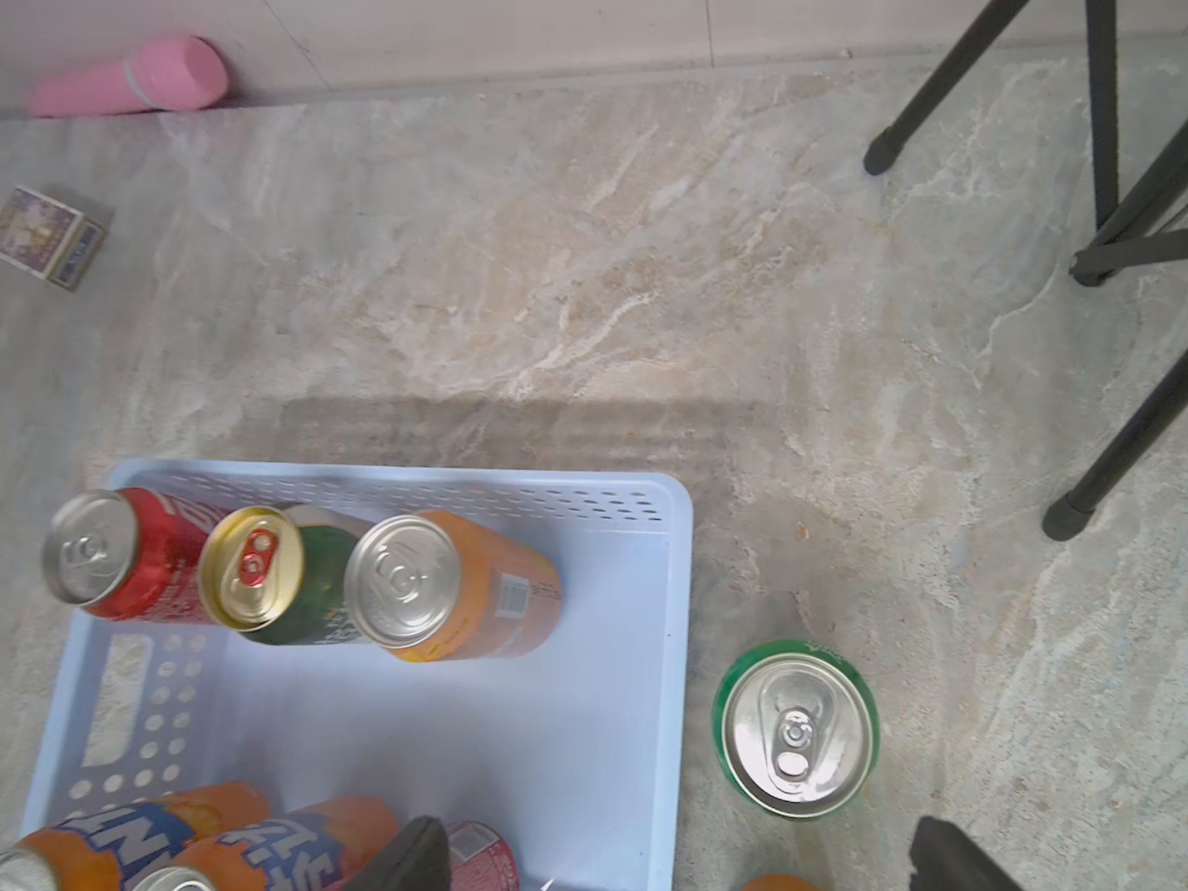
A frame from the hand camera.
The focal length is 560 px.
### For a two-finger grasp, how wide is the green can near [794, 705]?
0.061 m

### How far do you reckon the pink microphone near [172, 73] is from the basket near [538, 742]?
0.563 m

### For my depth test, please say which of the basket near [538, 742] and the pink microphone near [172, 73] is the farther object.
the pink microphone

